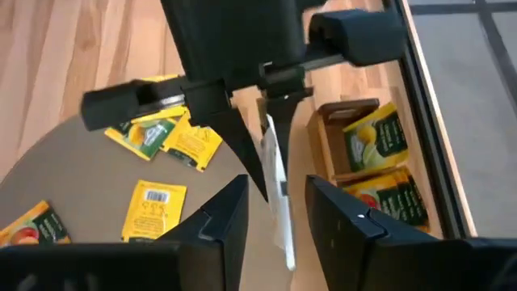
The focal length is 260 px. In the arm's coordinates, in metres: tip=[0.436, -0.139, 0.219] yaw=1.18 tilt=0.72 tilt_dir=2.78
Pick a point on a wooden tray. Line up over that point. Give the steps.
Wooden tray: pixel (324, 113)
Where the gripper would land: (270, 225)
Gap right in the picture ~ 0.064 m
Gap up in the picture ~ 0.121 m
Picture right, in the arm's axes = (cos(yaw), sin(yaw)) = (cos(1.18), sin(1.18)) = (0.381, 0.925)
Picture up, in the arm's axes = (-sin(yaw), cos(yaw)) = (-0.925, 0.381)
Move = gap right * picture right + gap up * picture up = 0.064 * (0.381, 0.925) + 0.121 * (-0.925, 0.381) = (-0.088, 0.105) m
New position = tip + move = (0.436, -0.139) + (-0.088, 0.105) = (0.348, -0.034) m
Length of the move = sqrt((-0.088)**2 + 0.105**2) = 0.137 m
Lined up before moving (within 0.02 m)? 0.137 >= 0.02, so no
